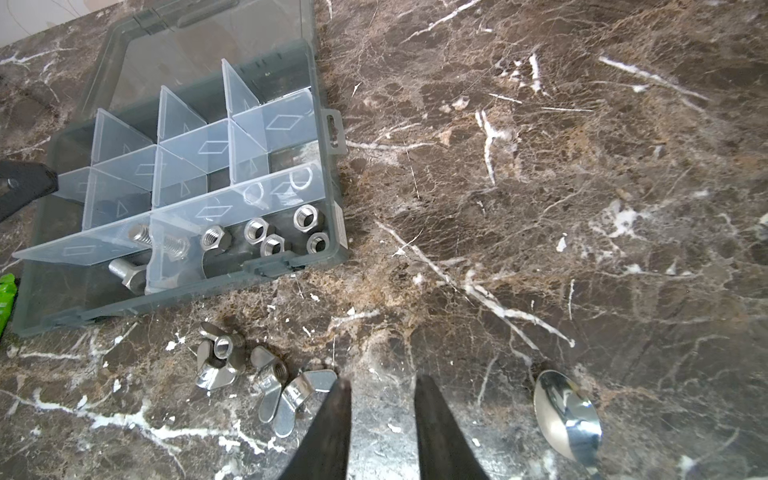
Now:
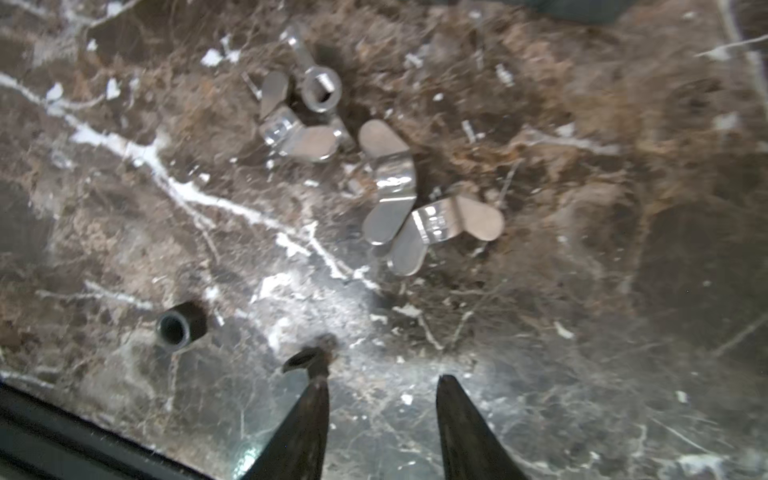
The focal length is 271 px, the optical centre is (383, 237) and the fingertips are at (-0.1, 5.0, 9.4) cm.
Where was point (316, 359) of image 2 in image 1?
out of view
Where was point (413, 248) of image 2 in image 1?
[287, 416]
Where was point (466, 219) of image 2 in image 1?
[312, 384]
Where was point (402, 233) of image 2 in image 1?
[278, 410]
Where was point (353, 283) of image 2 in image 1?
[269, 452]
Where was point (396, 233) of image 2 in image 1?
[275, 411]
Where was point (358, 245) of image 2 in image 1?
[266, 425]
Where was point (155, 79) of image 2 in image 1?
[140, 369]
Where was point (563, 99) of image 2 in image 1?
[344, 297]
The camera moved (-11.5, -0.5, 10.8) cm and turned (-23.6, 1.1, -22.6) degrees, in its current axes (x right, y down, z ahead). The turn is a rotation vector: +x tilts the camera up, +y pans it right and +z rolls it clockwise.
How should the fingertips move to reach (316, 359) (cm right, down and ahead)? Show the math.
In image 1: out of view, so can't triangulate
Estimated depth ≈ 12.9 cm
Right of the camera ≈ -3.2 cm
Down from the camera ≈ 5.5 cm
From the fingertips = (right, down, depth) − fingertips = (-3.2, 5.5, 12.9) − (-0.1, 5.0, 9.4) = (-3.1, 0.5, 3.5) cm
Would closing now pinch that exact spot? no
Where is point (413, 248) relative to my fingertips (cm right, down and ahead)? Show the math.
In image 1: (287, 416)
Lens distortion: small
Without the rotation = (287, 416) rotated by (23.6, -1.1, 22.6) degrees = (260, 244)
Disparity in x = 260 − 413 = -153 px
Pixels from centre = 260 − 383 = -123 px
Depth = (focal length × move right − pixels from centre × move ahead) ÷ disparity = (271 × (-11.5) − (-123) × 10.8) ÷ (-153) = (-3116.5 − (-1328.4)) ÷ (-153) = -1788.1 ÷ (-153) = 11.7 cm
Right of the camera = (x − centre x) × depth ÷ focal length = (413 − 383) × 11.7 ÷ 271 = 1.3 cm
Down from the camera = (y − centre y) × depth ÷ focal length = (248 − 237) × 11.7 ÷ 271 = 0.5 cm
From the fingertips = (right, down, depth) − fingertips = (1.3, 0.5, 11.7) − (-0.1, 5.0, 9.4) = (1.4, -4.5, 2.3) cm
Would closing now pinch that exact spot? no
